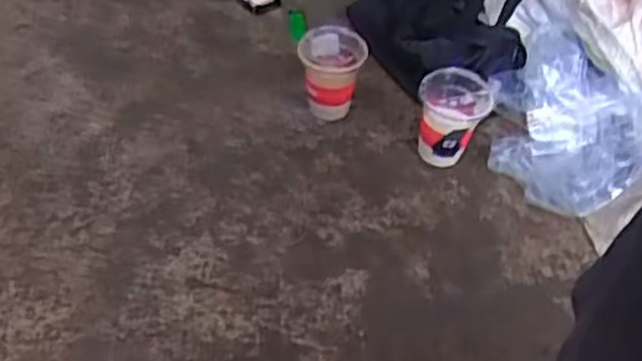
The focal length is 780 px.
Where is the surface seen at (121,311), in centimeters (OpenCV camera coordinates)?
(-22.8, 15.0, 88.7)

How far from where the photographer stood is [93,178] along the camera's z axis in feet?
3.343

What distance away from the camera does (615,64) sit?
111.6cm

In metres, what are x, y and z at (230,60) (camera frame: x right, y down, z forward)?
(-0.147, -0.195, 1.266)

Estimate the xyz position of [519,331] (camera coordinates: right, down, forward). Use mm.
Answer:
(230, 176, 914)

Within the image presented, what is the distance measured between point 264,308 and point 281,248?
3.51 inches

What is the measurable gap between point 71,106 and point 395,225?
494mm

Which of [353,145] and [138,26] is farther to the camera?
[138,26]

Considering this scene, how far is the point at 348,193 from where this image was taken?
3.418ft

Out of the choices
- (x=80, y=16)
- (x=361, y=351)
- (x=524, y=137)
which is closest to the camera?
(x=361, y=351)

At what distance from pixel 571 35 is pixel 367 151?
0.352 m

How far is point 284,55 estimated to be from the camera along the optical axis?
1.280 m

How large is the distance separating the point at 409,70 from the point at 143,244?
0.553m

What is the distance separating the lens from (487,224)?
101.8 centimetres

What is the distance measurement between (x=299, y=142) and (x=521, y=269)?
13.99 inches

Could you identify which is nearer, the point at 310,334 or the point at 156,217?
the point at 310,334

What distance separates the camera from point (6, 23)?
1.228 meters

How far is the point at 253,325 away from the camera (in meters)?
0.886

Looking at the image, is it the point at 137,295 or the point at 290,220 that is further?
the point at 290,220

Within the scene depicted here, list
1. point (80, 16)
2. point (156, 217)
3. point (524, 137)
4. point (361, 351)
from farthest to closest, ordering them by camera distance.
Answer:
point (80, 16), point (524, 137), point (156, 217), point (361, 351)

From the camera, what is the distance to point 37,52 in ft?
3.821

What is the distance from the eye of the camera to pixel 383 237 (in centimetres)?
99.6

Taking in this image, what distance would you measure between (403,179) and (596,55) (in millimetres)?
338
